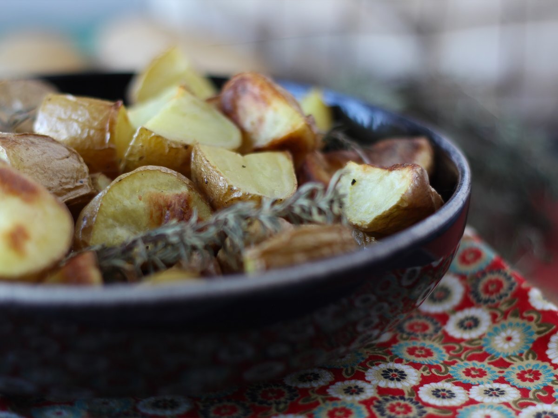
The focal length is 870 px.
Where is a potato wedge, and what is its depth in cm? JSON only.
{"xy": [138, 206], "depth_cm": 27.2}
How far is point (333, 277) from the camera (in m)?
0.23
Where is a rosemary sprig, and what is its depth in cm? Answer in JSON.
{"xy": [215, 232], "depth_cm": 25.6}
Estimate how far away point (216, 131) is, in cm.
31.2
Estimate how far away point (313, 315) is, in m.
0.24
